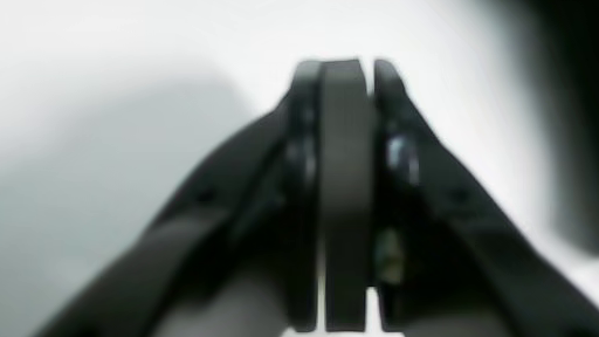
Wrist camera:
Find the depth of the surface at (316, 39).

5.8 in

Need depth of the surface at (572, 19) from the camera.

6.1 in

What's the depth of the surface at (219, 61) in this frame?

5.8 in

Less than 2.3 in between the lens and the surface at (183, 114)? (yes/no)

No

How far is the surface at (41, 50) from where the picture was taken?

5.7 in

